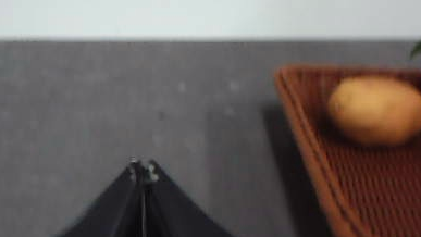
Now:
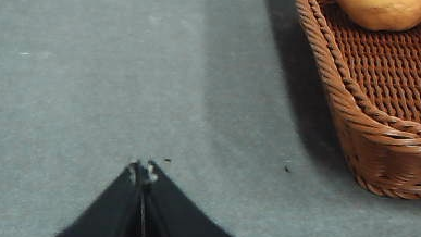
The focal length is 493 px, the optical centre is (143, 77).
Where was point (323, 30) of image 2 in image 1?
[317, 152]
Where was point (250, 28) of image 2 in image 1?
[250, 147]
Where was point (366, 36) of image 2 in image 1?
[359, 153]
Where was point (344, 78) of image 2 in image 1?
[339, 201]
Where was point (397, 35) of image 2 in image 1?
[391, 150]
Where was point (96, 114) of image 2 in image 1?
out of view
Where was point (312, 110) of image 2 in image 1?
[315, 230]
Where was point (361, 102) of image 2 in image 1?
[357, 228]
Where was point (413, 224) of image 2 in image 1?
out of view
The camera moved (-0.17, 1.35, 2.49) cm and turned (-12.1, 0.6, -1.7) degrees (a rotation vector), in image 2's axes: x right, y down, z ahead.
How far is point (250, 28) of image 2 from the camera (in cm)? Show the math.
In image 1: (250, 147)
Lens distortion: small
With the camera's turn undone = (250, 147) rotated by (12.1, -0.6, 1.7) degrees = (243, 45)
Shift in y = 45 − 28 = 17 px
Pixels from centre = 45 − 77 = -32 px
Depth = (focal length × move down − pixels from centre × move ahead) ÷ shift = (493 × 1.35 − (-32) × 2.49) ÷ 17 = (665.55 − (-79.68)) ÷ 17 = 745.23 ÷ 17 = 43.8 cm
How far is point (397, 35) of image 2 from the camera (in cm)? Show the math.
In image 1: (391, 150)
Lens distortion: small
With the camera's turn undone = (391, 150) rotated by (12.1, -0.6, 1.7) degrees = (381, 52)
Shift in y = 52 − 35 = 17 px
Pixels from centre = 52 − 77 = -25 px
Depth = (focal length × move down − pixels from centre × move ahead) ÷ shift = (493 × 1.35 − (-25) × 2.49) ÷ 17 = (665.55 − (-62.25)) ÷ 17 = 727.8 ÷ 17 = 42.8 cm
